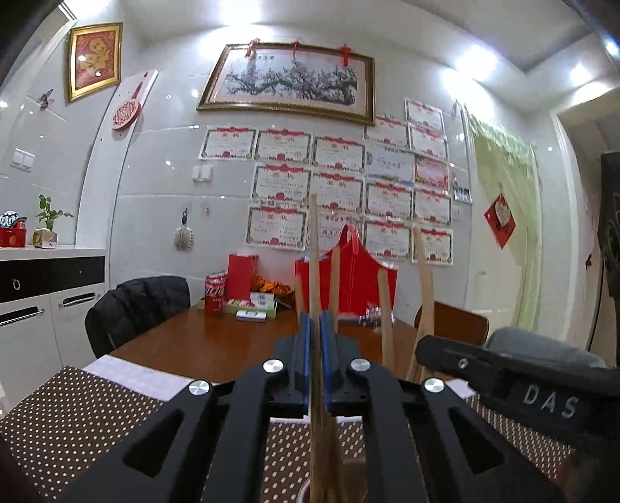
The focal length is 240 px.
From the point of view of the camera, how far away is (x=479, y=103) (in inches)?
48.65

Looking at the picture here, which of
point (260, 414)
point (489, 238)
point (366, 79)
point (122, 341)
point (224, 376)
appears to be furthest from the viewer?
point (489, 238)

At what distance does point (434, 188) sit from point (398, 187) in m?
0.23

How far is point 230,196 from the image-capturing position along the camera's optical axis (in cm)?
106.7

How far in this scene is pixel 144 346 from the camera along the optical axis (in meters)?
0.40

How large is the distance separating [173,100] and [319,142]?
0.94 metres

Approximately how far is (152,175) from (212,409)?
135.3cm

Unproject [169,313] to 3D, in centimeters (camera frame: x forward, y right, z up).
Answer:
(68.9, -48.1, -18.6)

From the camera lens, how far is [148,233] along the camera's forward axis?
1.02 meters

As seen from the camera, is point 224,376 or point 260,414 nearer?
point 260,414

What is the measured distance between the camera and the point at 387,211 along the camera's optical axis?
1149 millimetres

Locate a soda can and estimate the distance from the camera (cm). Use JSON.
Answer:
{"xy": [214, 295], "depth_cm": 73.5}

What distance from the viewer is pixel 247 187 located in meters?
1.07

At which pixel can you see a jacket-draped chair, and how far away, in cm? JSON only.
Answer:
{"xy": [135, 306], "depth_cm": 54.5}

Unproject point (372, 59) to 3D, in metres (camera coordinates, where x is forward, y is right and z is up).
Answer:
(1.106, 0.391, 1.291)

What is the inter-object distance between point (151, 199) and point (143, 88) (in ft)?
2.71

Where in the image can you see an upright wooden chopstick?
(312, 252)

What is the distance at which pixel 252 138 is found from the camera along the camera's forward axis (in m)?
1.07

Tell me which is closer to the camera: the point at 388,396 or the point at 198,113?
the point at 388,396

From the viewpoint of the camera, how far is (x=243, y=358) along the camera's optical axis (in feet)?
1.51
